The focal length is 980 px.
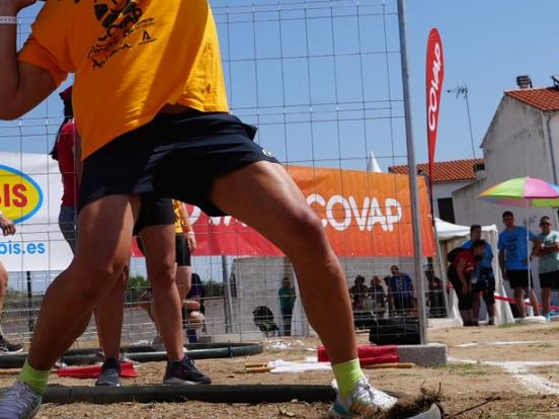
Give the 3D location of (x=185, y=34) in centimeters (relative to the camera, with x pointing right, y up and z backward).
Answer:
(-31, 57, -317)

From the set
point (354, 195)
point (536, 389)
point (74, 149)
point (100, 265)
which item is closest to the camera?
point (100, 265)

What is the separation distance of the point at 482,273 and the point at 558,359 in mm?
10378

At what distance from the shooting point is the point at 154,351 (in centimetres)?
789

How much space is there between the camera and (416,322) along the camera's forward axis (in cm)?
688

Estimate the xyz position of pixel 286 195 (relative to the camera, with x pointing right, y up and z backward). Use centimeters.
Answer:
(2, 4, -314)

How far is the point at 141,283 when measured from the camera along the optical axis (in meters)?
10.3

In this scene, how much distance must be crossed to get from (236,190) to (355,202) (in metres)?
6.32

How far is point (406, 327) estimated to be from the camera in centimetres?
699

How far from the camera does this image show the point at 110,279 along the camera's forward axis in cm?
304

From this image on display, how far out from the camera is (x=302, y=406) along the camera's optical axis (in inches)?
155

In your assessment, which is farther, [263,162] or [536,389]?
[536,389]

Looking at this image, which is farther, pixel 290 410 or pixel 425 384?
pixel 425 384

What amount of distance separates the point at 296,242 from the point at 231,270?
7743 mm

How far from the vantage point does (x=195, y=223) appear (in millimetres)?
11936

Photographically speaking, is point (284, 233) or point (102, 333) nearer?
point (284, 233)

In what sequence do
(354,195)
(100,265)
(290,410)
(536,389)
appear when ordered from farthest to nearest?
(354,195)
(536,389)
(290,410)
(100,265)

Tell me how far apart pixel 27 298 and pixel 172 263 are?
5386mm

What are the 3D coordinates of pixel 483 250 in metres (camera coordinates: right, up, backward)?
(3.61, -0.72, -17.37)

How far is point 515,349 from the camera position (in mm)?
8662

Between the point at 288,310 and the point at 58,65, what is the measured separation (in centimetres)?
887

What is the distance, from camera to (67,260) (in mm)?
9752

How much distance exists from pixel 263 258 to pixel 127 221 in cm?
902
